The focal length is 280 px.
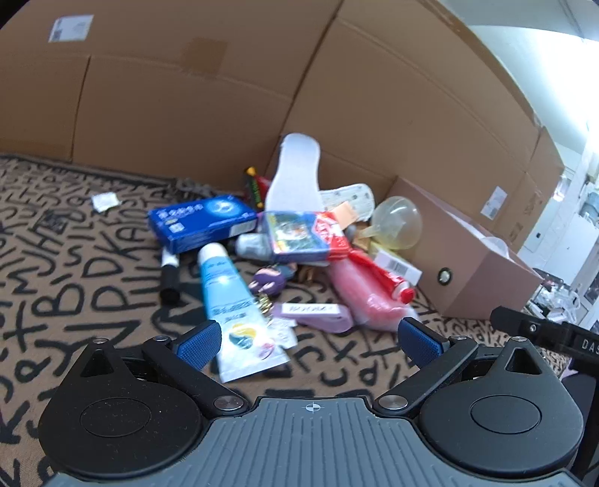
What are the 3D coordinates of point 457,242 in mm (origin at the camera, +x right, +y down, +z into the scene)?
(211, -17, 363)

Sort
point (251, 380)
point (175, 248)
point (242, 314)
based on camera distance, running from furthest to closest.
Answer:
point (175, 248) → point (242, 314) → point (251, 380)

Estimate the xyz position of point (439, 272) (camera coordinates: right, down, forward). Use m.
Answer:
(0.190, 0.027, 0.381)

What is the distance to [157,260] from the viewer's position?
240mm

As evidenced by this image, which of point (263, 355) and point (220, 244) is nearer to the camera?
point (263, 355)

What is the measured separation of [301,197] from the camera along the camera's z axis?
349mm

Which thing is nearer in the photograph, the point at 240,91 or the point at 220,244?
the point at 220,244

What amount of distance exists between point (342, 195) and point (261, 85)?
0.209 m

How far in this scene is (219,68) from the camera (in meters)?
0.323

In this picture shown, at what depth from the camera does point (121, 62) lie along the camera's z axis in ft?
0.849

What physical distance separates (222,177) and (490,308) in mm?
500

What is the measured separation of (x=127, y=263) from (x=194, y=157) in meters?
0.235

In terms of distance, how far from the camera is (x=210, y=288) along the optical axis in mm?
218

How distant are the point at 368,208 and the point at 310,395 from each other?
329mm

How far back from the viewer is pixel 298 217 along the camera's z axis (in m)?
0.314

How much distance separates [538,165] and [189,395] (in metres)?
0.988

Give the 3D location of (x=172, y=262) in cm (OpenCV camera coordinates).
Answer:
(-12.2, 0.7, 22.6)

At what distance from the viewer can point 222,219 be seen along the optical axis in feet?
0.898

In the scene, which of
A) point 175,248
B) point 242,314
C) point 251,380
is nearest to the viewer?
point 251,380

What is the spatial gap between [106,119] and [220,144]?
193 mm

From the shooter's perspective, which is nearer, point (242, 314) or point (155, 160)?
point (242, 314)

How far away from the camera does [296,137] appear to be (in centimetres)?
41.1

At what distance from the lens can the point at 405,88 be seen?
0.411 metres
